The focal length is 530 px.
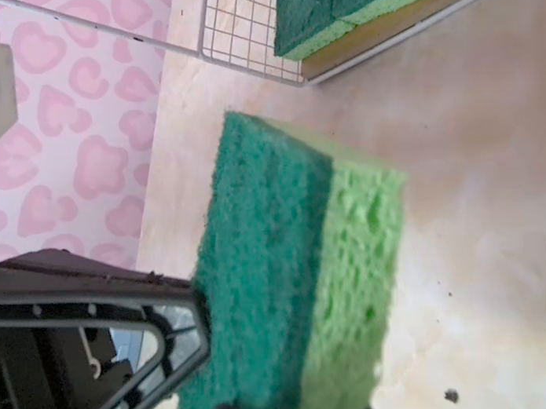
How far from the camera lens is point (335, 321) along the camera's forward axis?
0.082 m

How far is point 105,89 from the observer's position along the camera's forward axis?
80.3cm

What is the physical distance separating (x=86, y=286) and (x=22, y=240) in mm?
686

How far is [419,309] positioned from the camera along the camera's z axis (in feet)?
0.820

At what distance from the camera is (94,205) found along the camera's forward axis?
0.806 meters

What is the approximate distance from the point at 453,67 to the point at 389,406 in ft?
0.506

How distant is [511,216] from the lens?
0.208 metres

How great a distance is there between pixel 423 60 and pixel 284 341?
8.28 inches

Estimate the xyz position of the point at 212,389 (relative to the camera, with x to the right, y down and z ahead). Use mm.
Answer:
(-14, 40, 130)

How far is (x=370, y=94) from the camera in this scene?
11.82 inches

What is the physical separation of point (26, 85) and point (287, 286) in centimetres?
77.6

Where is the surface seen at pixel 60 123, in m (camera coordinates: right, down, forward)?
(-0.311, -0.114, 0.778)

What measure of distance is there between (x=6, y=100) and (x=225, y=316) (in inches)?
4.36

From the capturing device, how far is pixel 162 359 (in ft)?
0.479

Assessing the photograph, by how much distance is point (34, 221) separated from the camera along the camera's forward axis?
77.3cm

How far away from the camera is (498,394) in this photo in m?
0.209

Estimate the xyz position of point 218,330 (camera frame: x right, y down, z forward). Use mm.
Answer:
(-12, 27, 130)

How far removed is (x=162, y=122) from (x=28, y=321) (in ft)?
1.939
